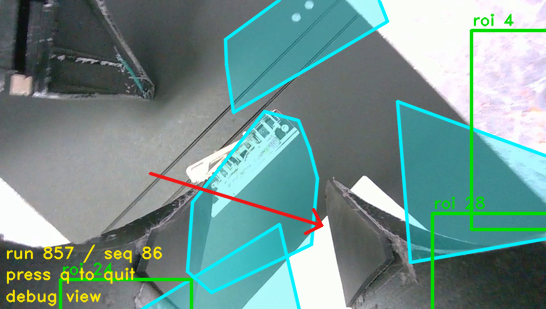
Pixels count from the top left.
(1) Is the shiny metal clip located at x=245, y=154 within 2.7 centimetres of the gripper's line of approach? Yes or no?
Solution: No.
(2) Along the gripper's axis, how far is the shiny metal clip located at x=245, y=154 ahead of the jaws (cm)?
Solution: 6.3 centimetres.
